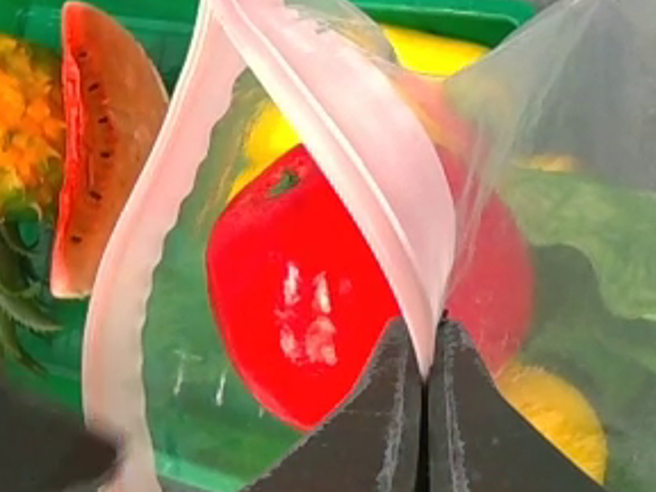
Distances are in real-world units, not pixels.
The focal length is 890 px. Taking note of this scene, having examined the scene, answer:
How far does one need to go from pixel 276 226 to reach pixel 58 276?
0.29 meters

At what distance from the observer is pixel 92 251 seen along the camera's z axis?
1.568ft

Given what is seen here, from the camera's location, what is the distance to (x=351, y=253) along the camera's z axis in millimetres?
197

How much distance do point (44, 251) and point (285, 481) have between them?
1.509 feet

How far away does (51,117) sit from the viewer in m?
0.49

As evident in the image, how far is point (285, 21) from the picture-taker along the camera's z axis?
0.15 meters

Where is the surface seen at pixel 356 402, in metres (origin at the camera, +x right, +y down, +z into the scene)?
(0.004, 0.018, 0.107)

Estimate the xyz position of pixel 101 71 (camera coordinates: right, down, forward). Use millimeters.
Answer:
(-117, -91, 478)

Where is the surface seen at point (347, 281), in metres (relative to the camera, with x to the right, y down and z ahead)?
(0.005, 0.008, 0.198)

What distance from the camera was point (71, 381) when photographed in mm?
531

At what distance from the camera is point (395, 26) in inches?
16.05

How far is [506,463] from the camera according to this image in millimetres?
86

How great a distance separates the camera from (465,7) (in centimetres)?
38.5

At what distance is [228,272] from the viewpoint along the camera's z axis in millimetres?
217
